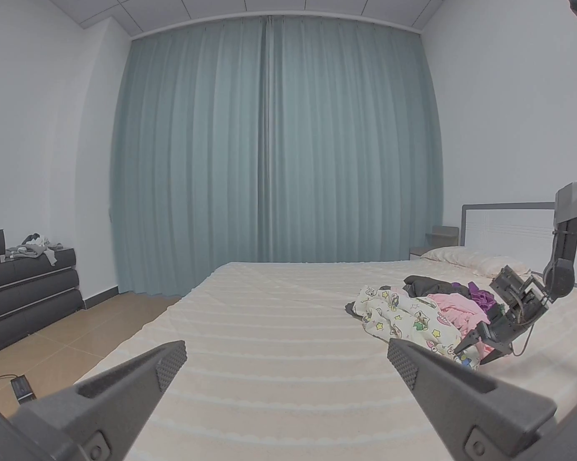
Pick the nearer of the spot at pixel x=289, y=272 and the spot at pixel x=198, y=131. spot at pixel x=289, y=272
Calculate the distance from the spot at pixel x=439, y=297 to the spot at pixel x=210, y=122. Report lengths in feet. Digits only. 6.8
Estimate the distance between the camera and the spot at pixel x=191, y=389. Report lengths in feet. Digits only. 1.1
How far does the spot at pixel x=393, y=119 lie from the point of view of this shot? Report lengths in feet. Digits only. 6.0
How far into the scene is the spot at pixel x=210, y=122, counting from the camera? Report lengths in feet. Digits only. 5.9
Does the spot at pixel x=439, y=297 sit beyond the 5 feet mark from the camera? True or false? false
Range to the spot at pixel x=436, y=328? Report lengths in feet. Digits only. 1.4
